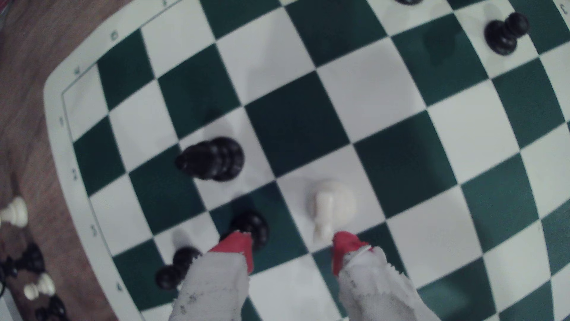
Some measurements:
Operator: What distance is the spot at 141,193 from the camera at, in centimetres?
Robot: About 17.3 cm.
Operator: What is the distance between the camera and the spot at 495,16, in centimetres?
Robot: 14.0 cm, roughly.
Operator: For this photo, is the spot at 120,229 or the spot at 481,130 closer to the camera?
Robot: The spot at 481,130 is the nearer one.
Operator: I'd like the distance from the camera to the spot at 503,57. Measure in centimetres.
Robot: Depth: 14.1 cm.
Operator: If I'm looking through this camera, how far away is the spot at 345,222, in centimetres?
Robot: The depth is 15.4 cm.
Operator: The spot at 47,161 closer than 9 cm to the lens?
Robot: no
